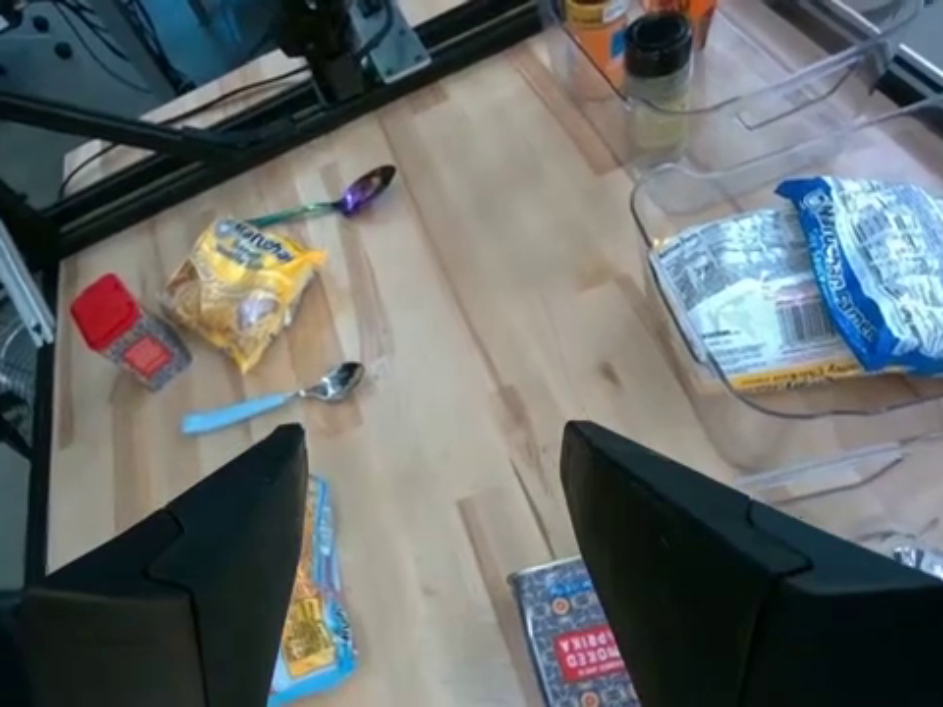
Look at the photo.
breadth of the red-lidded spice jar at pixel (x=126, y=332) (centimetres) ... 5
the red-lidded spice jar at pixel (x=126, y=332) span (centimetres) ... 10
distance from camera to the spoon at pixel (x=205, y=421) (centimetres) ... 50
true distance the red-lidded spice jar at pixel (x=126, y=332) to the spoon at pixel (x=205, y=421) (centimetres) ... 9
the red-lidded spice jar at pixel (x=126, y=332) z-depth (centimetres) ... 49
